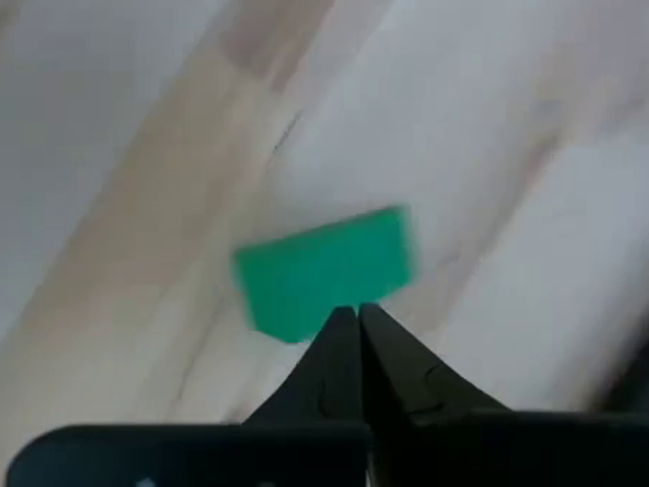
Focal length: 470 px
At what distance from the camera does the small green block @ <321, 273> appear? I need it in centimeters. ~15.7 cm
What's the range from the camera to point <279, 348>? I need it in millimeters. ~161 mm
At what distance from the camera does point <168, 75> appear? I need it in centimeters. ~13.7 cm
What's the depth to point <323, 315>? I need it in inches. ~6.2 in
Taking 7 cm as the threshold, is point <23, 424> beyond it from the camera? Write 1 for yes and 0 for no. 1
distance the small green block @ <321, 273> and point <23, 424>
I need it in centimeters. ~10.4 cm
